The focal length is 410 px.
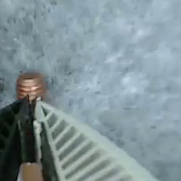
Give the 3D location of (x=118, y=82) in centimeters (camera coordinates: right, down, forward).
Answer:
(0.9, -0.3, 14.0)

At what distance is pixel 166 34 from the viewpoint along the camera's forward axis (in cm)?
13.4

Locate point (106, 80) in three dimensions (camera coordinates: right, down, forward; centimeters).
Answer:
(0.5, -0.3, 14.0)

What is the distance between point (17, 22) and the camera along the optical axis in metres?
0.13

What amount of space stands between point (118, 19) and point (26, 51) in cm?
3.2

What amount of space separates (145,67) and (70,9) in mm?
32

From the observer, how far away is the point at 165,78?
0.461 ft

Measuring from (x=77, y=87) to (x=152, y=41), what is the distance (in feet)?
0.10

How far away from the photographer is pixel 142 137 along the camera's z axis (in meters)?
0.15

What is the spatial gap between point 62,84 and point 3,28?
28 mm

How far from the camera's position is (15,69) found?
0.448 feet

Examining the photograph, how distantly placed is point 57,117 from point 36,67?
0.085 feet

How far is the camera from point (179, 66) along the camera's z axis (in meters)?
0.14

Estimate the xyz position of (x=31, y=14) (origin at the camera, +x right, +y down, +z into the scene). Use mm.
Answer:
(-19, -24, 128)

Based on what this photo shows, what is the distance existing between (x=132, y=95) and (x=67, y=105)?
0.073ft

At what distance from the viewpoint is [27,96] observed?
0.13m

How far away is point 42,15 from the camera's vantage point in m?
0.13

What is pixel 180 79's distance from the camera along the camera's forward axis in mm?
141
